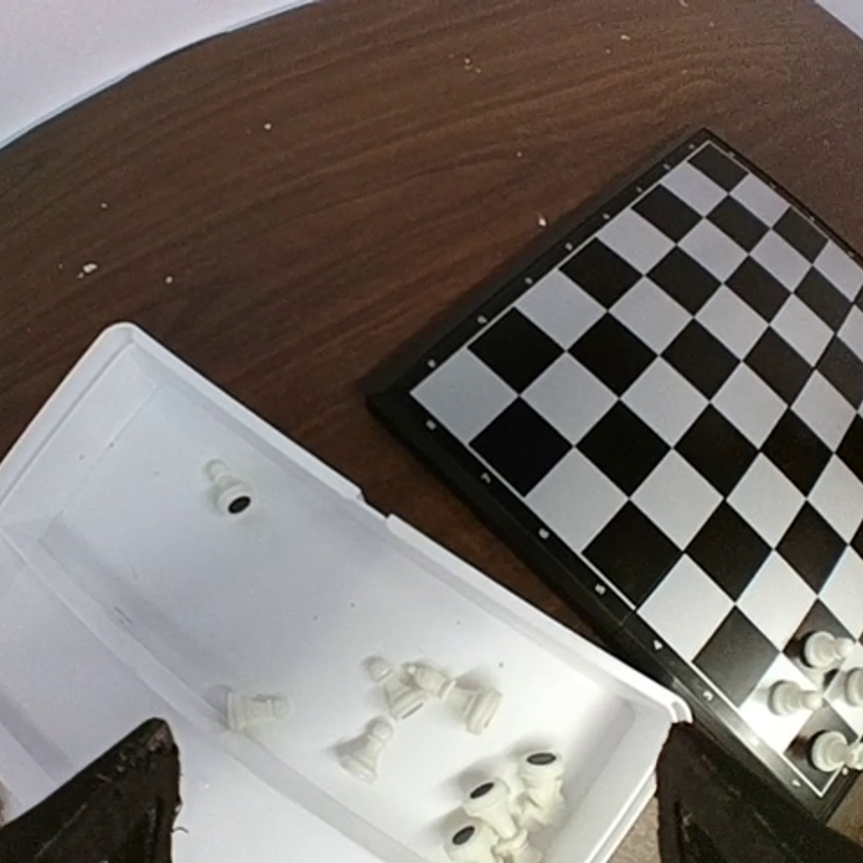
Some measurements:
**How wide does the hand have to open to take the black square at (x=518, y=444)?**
3.1 centimeters

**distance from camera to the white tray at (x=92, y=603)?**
23.0 centimeters

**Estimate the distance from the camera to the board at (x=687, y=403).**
25.1 centimeters

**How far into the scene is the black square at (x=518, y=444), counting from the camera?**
24.5 centimeters

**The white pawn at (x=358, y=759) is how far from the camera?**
21.1 centimeters

